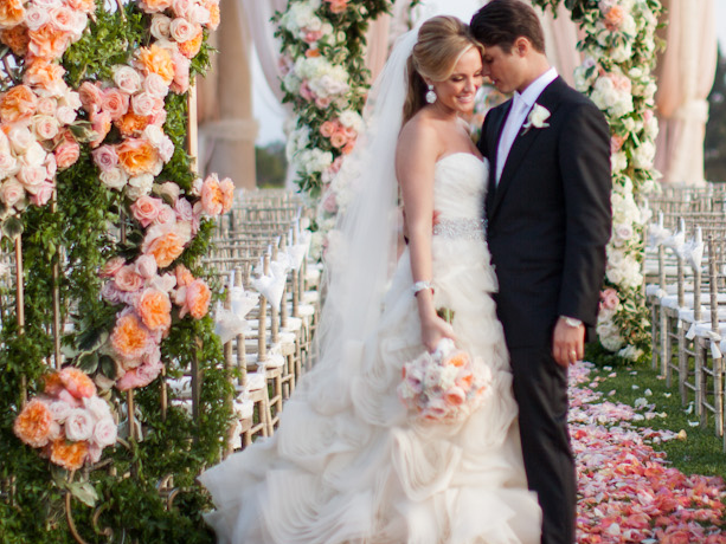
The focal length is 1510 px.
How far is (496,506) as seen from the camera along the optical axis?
15.7 ft

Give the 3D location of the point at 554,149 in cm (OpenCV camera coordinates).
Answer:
(60, -38, 468)

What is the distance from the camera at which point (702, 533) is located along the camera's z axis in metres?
5.81

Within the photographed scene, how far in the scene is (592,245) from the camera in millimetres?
4603

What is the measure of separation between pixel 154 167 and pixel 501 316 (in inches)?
52.5

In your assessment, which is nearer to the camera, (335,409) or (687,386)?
(335,409)

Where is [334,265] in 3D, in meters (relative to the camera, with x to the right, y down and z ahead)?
(-0.10, -0.02, 5.39)

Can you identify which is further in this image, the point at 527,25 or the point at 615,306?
the point at 615,306

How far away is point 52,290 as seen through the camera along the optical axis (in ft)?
17.1

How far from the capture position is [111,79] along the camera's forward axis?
5.18 meters

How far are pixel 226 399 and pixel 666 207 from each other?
40.9 feet

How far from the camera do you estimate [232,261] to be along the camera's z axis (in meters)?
9.80

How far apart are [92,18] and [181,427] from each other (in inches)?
59.5

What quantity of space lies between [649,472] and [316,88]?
4161 millimetres

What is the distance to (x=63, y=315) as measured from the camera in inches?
206

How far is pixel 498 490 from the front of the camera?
4833mm

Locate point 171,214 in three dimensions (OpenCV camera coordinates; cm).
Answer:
(-67, -20, 536)

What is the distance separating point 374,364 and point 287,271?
4461mm

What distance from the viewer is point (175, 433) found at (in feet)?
18.2

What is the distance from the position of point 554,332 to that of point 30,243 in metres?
1.78
